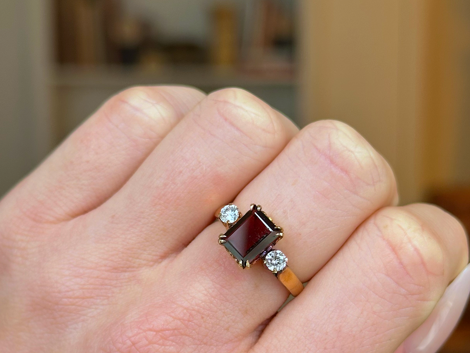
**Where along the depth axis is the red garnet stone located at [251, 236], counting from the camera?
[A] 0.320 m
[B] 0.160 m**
B

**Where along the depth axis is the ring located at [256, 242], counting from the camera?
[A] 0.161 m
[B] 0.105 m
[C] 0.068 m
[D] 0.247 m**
A

